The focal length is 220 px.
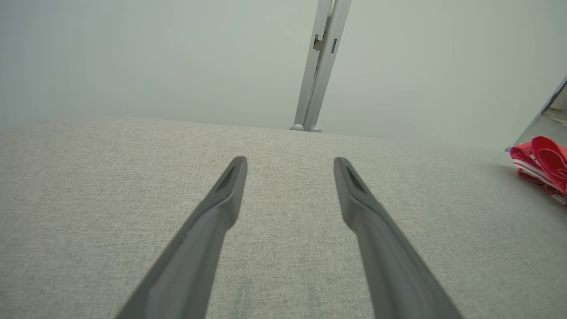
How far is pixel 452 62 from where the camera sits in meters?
0.662

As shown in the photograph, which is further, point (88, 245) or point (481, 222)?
point (481, 222)

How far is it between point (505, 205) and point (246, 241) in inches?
13.92

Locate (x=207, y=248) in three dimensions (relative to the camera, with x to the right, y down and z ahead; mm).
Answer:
(-24, 31, 67)

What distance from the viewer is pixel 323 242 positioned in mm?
193

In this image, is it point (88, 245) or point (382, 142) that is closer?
point (88, 245)

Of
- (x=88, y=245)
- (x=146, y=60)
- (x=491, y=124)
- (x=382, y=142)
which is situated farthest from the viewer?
(x=491, y=124)

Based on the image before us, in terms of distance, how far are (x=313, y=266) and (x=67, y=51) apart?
705mm

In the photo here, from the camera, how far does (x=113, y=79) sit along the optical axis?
53.4 cm

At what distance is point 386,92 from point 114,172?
2.342 ft

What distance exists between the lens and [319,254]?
181 mm

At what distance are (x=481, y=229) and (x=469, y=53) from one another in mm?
681

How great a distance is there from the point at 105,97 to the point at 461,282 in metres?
0.777

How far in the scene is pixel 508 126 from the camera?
2.822 feet

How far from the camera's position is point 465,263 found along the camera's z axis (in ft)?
0.641

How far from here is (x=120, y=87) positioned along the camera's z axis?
547 mm

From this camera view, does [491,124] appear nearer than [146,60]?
No

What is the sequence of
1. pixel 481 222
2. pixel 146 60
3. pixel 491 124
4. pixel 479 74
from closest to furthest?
pixel 481 222
pixel 146 60
pixel 479 74
pixel 491 124

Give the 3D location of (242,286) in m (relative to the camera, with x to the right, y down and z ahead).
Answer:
(-0.030, 0.098, 0.152)

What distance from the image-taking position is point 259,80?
0.598 m

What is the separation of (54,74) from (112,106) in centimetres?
14.3

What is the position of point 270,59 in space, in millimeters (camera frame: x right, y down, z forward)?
(-37, -243, 573)

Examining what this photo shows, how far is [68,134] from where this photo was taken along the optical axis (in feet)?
0.899
